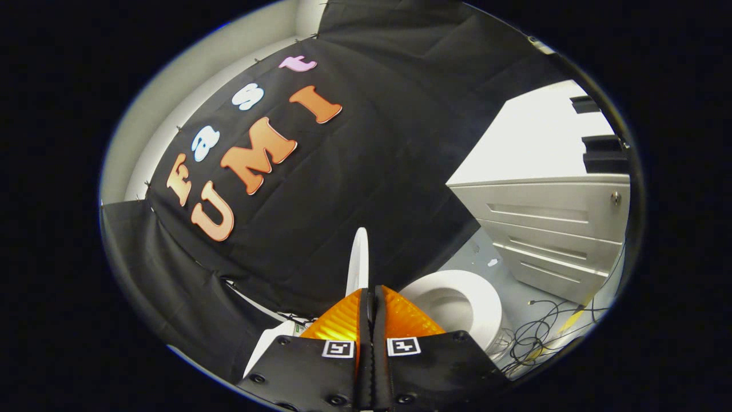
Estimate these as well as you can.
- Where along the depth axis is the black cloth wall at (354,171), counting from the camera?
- 96.4 centimetres
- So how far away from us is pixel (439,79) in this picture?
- 88.0 centimetres
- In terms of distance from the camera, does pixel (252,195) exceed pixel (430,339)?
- yes
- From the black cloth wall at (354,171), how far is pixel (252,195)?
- 60.1 centimetres
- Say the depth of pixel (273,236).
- 97.0 centimetres
